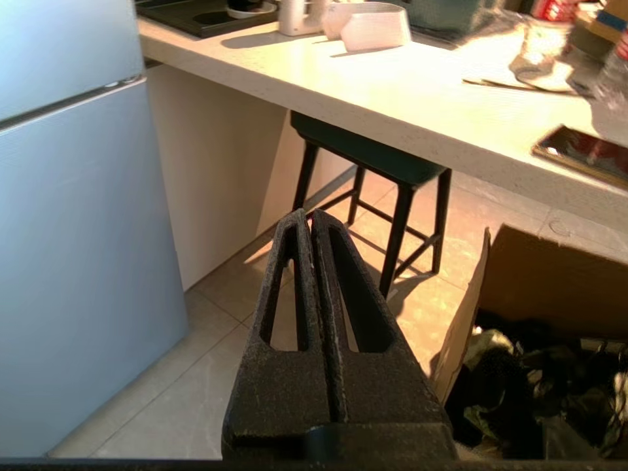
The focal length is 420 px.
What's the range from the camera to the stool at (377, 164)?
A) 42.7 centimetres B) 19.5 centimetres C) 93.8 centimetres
C
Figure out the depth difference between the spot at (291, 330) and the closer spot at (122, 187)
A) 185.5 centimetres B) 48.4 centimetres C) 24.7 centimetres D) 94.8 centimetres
B
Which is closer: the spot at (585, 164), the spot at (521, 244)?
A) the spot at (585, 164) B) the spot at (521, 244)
A
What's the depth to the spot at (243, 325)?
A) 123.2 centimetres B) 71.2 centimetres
A
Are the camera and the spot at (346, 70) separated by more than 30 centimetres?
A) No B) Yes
B
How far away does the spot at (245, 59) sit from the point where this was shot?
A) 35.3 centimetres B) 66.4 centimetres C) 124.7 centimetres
B
